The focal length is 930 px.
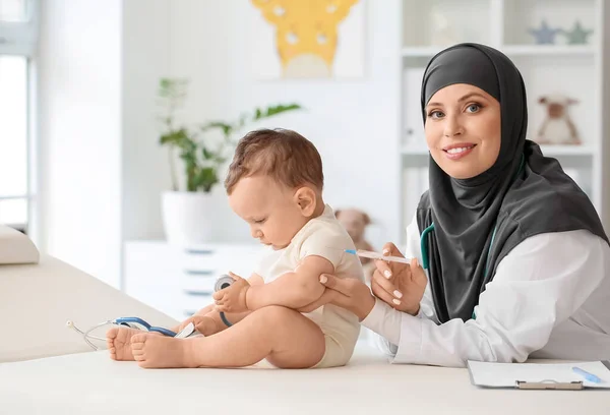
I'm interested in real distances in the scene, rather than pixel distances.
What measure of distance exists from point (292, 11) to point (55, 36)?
1.17 metres

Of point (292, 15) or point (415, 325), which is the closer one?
point (415, 325)

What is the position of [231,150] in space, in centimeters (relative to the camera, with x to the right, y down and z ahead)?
(-38, -29, 474)

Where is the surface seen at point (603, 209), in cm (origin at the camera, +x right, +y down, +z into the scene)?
(128, 1, 398)

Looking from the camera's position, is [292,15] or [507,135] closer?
[507,135]

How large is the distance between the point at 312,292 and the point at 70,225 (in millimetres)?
3291

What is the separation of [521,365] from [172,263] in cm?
288

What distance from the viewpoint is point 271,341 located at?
5.01ft

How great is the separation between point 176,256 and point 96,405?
116 inches

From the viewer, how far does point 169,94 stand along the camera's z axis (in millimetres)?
4496

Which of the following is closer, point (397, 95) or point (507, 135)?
point (507, 135)

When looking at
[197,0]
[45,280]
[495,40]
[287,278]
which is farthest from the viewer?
[197,0]

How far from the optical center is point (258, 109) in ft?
13.8

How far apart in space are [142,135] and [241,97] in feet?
1.75

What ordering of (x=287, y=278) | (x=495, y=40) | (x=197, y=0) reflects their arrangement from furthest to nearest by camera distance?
1. (x=197, y=0)
2. (x=495, y=40)
3. (x=287, y=278)

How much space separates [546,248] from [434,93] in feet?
1.28

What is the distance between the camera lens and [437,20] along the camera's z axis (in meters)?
4.11

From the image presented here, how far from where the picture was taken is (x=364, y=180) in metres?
4.52

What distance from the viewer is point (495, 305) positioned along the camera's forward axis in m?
1.60

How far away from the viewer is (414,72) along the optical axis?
4035 mm

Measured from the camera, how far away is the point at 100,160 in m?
4.47

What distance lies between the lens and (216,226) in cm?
473

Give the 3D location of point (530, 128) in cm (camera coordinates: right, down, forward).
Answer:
(97, -34, 401)
